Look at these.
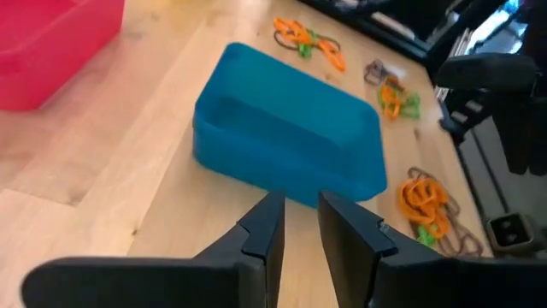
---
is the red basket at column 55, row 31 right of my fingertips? No
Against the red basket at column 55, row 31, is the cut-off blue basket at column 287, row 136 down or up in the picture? Down
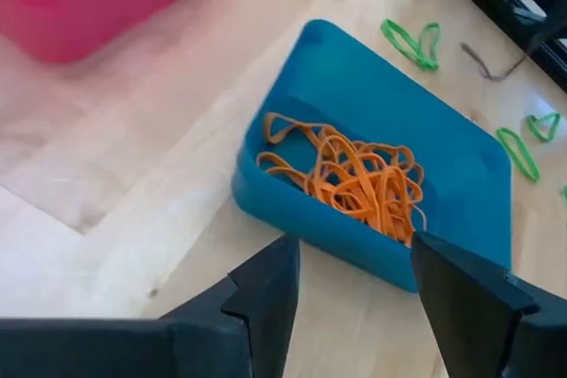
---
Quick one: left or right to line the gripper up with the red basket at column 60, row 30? Left
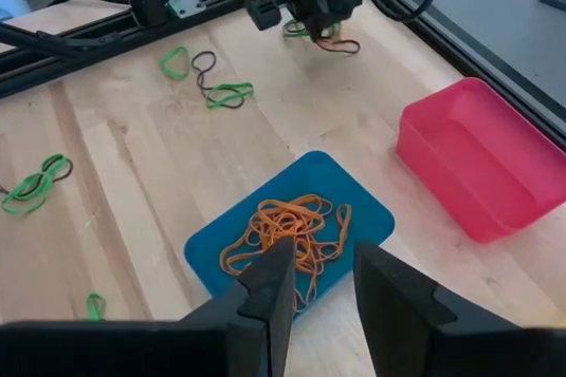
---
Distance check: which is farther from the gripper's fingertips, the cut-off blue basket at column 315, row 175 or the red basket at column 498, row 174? The red basket
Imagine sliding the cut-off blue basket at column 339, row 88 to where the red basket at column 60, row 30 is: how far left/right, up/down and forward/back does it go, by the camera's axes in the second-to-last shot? Left 14.9 cm, then up 0.6 cm, then back 8.3 cm
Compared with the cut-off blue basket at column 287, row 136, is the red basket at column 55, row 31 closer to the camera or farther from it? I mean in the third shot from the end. Closer
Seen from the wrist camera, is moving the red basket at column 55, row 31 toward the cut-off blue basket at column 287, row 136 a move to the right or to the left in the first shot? Right
